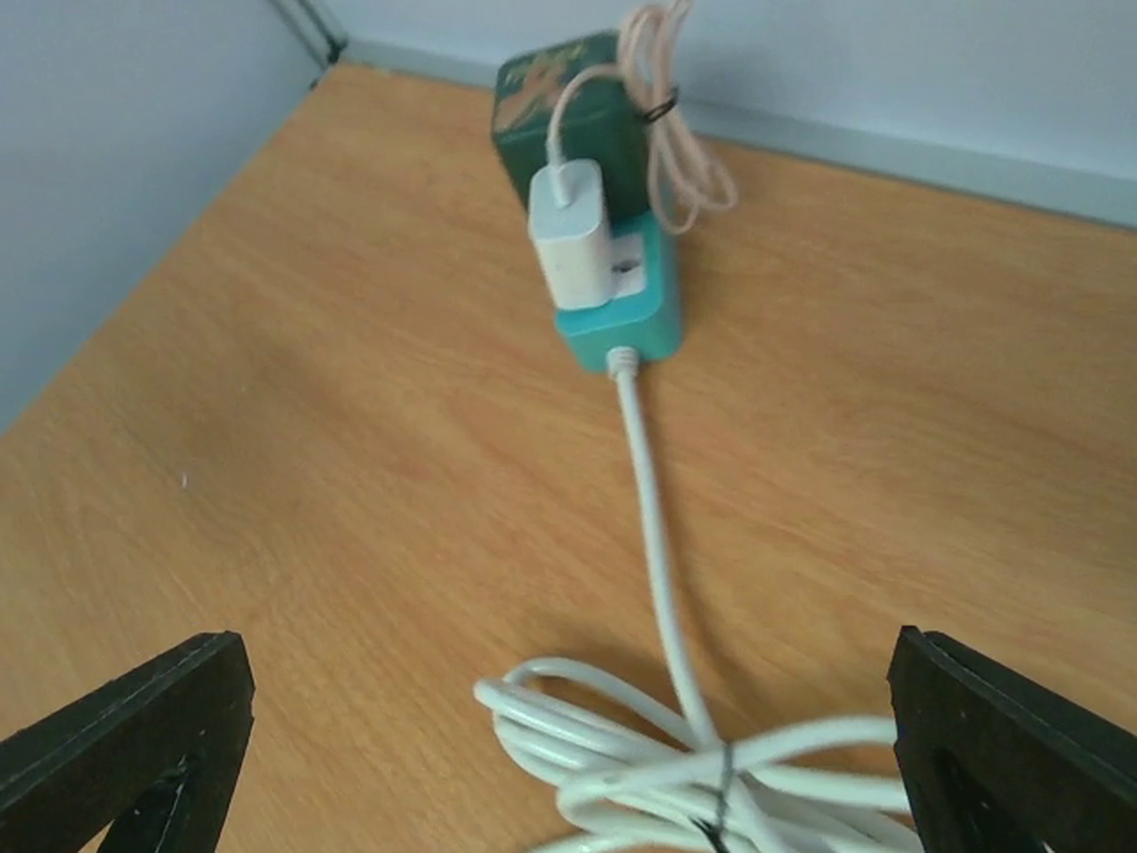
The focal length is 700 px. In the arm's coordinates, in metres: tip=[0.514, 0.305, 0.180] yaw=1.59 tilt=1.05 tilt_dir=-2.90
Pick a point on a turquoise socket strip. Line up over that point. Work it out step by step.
Turquoise socket strip: at (642, 320)
Going straight down, the gripper lands at: (728, 764)
Gap right in the image ~ -0.016 m
Gap up in the image ~ 0.164 m
Image right, in the arm's axes = (cos(yaw), sin(yaw)) = (cos(1.59), sin(1.59)) = (-0.019, 1.000)
Image up, in the arm's axes = (-sin(yaw), cos(yaw)) = (-1.000, -0.019)
Move = gap right * image right + gap up * image up = -0.016 * (-0.019, 1.000) + 0.164 * (-1.000, -0.019) = (-0.164, -0.019) m
Target = tip + move = (0.514, 0.305) + (-0.164, -0.019) = (0.350, 0.286) m
Length of the move = sqrt((-0.164)**2 + (-0.019)**2) = 0.165 m
Lined up already (within 0.02 m)? 0.165 >= 0.02, so no
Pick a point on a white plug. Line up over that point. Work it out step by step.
White plug: at (571, 235)
Going straight down, the gripper lands at: (728, 764)
Gap right in the image ~ -0.030 m
Gap up in the image ~ 0.176 m
Image right, in the arm's axes = (cos(yaw), sin(yaw)) = (cos(1.59), sin(1.59)) = (-0.019, 1.000)
Image up, in the arm's axes = (-sin(yaw), cos(yaw)) = (-1.000, -0.019)
Move = gap right * image right + gap up * image up = -0.030 * (-0.019, 1.000) + 0.176 * (-1.000, -0.019) = (-0.175, -0.033) m
Target = tip + move = (0.514, 0.305) + (-0.175, -0.033) = (0.339, 0.272) m
Length of the move = sqrt((-0.175)**2 + (-0.033)**2) = 0.178 m
Lined up already (within 0.02 m)? 0.178 >= 0.02, so no
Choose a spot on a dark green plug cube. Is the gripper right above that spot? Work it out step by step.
Dark green plug cube: at (601, 128)
Going straight down, the gripper lands at: (728, 764)
Gap right in the image ~ -0.013 m
Gap up in the image ~ 0.215 m
Image right, in the arm's axes = (cos(yaw), sin(yaw)) = (cos(1.59), sin(1.59)) = (-0.019, 1.000)
Image up, in the arm's axes = (-sin(yaw), cos(yaw)) = (-1.000, -0.019)
Move = gap right * image right + gap up * image up = -0.013 * (-0.019, 1.000) + 0.215 * (-1.000, -0.019) = (-0.215, -0.017) m
Target = tip + move = (0.514, 0.305) + (-0.215, -0.017) = (0.299, 0.288) m
Length of the move = sqrt((-0.215)**2 + (-0.017)**2) = 0.216 m
Lined up (within 0.02 m)? 0.216 >= 0.02, so no
